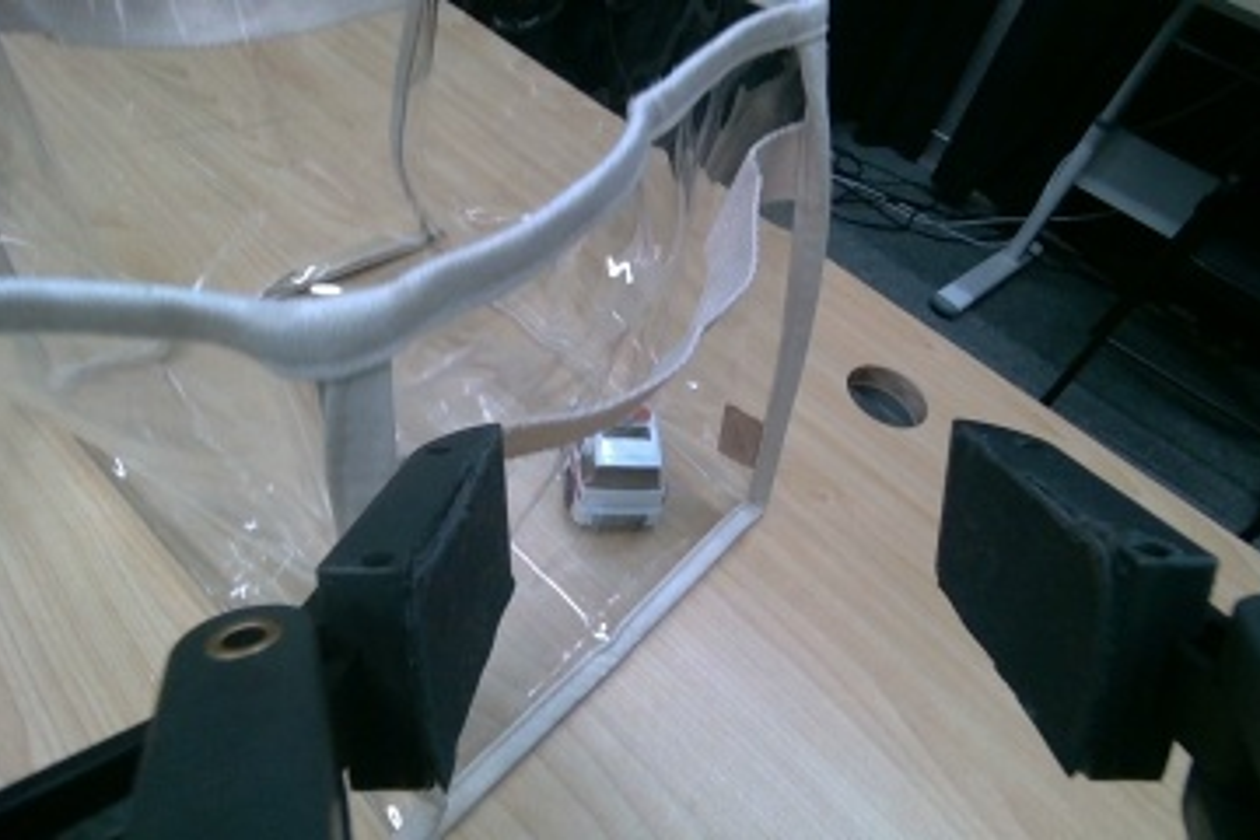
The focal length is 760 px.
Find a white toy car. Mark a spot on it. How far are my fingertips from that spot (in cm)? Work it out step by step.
Where the fingertips would meet: pixel (723, 478), depth ≈ 11.2 cm
White toy car: pixel (617, 460), depth ≈ 30.7 cm
Ahead = object depth - fingertip depth = 30.7 - 11.2 = 19.5 cm
Right of the fingertips ≈ -2.7 cm
Down from the fingertips ≈ 0.7 cm
Straight-line distance = sqrt(ahead^2 + right^2 + down^2) = sqrt(19.5^2 + (-2.7)^2 + 0.7^2) = 19.7 cm
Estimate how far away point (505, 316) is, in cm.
40.4
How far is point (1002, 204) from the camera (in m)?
2.032
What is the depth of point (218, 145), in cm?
44.2
